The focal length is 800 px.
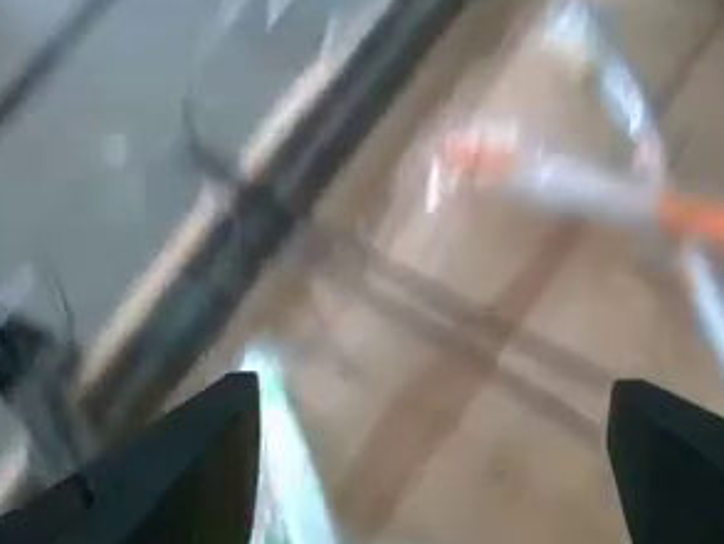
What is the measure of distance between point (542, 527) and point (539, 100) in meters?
0.15

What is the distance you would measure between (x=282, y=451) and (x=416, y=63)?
158 millimetres

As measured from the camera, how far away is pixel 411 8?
12.50 inches

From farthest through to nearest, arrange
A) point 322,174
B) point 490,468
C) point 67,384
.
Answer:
point 322,174 → point 67,384 → point 490,468

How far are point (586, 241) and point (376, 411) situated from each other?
9.1cm

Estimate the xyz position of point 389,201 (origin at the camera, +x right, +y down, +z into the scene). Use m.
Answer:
(0.010, -0.026, 0.296)

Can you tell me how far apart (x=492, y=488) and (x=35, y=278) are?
1.41m

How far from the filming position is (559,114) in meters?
0.28

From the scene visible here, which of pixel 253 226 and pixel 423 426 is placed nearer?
pixel 423 426

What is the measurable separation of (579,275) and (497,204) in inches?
1.54

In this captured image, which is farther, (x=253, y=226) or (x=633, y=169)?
(x=253, y=226)

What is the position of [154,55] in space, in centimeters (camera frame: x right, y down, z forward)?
(-42.8, -44.6, 166.3)

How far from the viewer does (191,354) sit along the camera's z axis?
0.946ft

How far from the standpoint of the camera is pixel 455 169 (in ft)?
0.96

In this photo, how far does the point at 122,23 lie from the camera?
173.3cm

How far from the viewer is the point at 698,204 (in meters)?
0.25

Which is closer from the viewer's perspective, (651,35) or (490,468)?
(490,468)

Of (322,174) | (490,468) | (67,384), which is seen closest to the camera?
(490,468)

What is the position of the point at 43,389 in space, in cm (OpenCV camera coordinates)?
(-10.8, 4.0, 27.0)

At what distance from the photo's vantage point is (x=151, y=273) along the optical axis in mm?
292

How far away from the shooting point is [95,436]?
0.905 feet

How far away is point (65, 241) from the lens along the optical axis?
151.5cm

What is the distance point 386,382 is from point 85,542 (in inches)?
8.28
